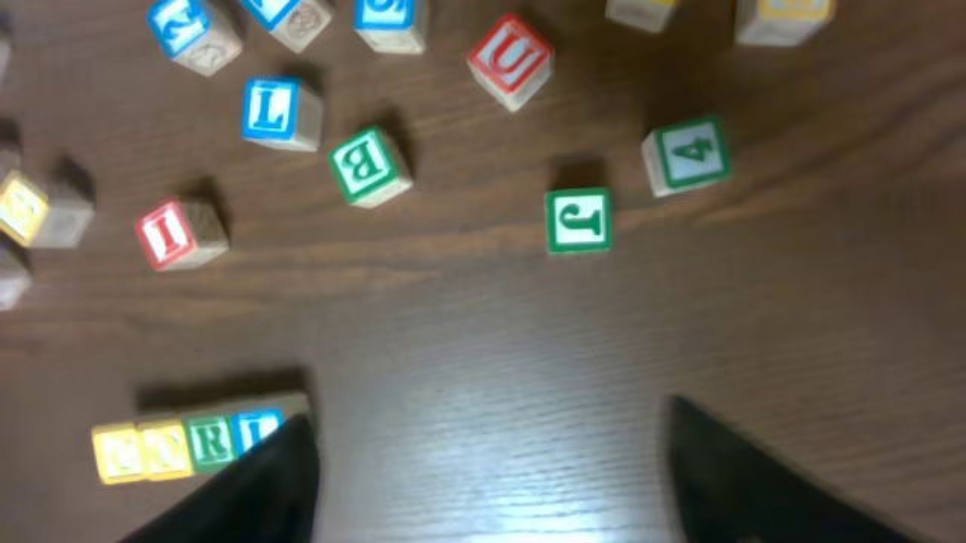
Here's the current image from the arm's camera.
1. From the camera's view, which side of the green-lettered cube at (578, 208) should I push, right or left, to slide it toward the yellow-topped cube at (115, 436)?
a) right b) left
a
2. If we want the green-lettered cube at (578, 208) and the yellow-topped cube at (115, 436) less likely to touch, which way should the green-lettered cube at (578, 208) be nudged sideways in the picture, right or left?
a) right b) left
a
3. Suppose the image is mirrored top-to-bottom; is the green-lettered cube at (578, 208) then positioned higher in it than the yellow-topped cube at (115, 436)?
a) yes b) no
b
